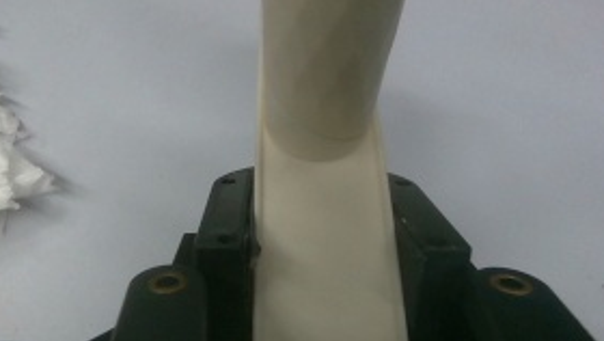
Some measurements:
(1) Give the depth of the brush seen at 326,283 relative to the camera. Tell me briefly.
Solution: Roughly 8.1 cm.
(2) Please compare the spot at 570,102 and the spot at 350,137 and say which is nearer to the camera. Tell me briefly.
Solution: The spot at 350,137 sits closer.
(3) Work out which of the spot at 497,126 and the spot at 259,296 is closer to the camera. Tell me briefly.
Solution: I'd say the spot at 259,296.
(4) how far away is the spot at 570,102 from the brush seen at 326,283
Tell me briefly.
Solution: About 19.9 cm apart.
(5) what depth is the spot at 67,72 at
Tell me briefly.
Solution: Somewhere near 22.3 cm.
